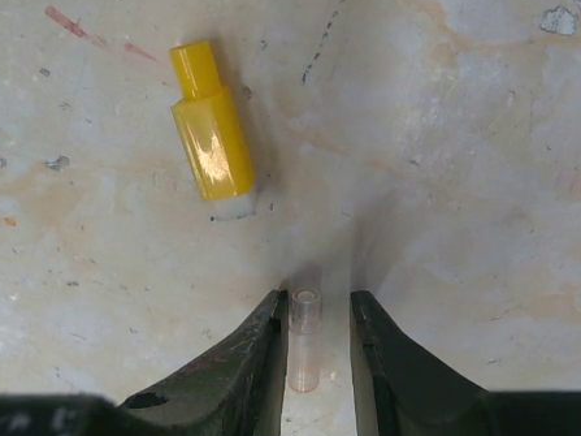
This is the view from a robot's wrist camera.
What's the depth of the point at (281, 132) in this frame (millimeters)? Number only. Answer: 128
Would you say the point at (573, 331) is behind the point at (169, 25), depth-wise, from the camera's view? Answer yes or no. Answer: Yes
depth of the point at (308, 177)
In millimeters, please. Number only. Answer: 133
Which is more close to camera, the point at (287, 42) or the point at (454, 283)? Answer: point at (287, 42)
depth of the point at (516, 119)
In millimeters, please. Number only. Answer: 122
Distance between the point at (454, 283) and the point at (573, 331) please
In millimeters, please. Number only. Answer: 43
